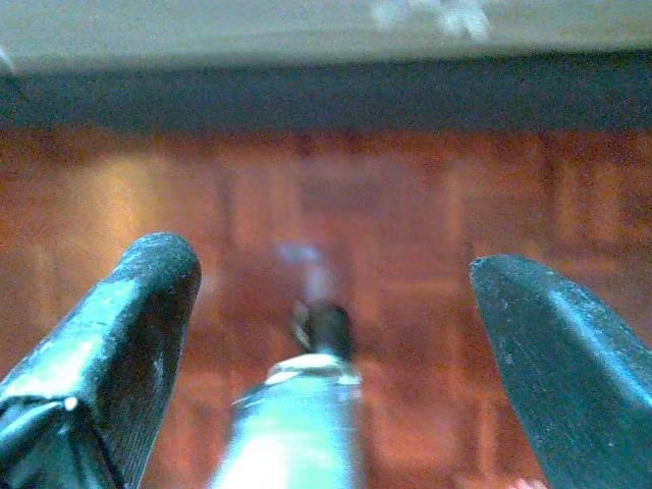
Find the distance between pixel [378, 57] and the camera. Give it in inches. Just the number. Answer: 15.8
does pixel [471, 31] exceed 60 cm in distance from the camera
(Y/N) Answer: N
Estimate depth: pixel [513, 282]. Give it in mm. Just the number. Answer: 84
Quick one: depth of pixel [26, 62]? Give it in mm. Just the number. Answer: 387
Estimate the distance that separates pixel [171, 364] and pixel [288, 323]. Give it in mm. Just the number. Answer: 616
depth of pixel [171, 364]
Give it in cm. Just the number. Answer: 8.2
